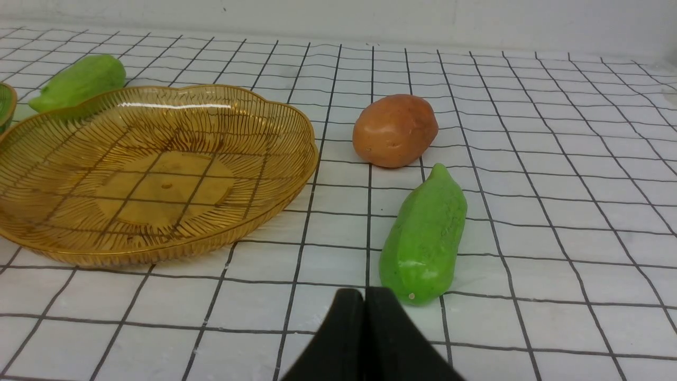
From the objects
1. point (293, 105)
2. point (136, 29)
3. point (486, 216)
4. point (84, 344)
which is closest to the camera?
point (84, 344)

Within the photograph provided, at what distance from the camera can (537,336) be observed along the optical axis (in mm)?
287

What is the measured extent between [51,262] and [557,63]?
657 mm

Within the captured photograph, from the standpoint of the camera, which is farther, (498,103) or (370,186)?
(498,103)

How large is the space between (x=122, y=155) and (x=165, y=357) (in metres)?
0.229

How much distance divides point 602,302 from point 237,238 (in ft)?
0.793

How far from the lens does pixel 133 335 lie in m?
0.275

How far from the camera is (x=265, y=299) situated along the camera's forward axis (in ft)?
0.987

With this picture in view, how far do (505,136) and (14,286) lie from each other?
1.434 feet

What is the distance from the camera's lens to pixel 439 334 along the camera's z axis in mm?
285

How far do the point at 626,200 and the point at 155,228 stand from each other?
1.251ft

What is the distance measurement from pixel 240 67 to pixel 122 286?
392 mm

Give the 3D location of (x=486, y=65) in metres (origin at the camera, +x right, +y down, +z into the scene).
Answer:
(0.190, -0.184, 0.666)

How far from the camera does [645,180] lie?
43.6 cm

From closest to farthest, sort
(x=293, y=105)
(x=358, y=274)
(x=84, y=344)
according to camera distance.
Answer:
(x=84, y=344) → (x=358, y=274) → (x=293, y=105)

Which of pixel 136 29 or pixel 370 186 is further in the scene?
pixel 136 29

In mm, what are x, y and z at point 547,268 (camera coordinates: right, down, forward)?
(139, 48, 336)

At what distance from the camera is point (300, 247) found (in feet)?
1.123

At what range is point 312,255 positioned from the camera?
33.6cm

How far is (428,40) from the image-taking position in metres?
0.732

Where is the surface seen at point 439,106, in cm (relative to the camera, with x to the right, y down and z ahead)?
(10.5, -10.7, 55.2)

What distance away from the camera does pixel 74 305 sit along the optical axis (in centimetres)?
29.1

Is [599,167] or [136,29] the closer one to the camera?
[599,167]
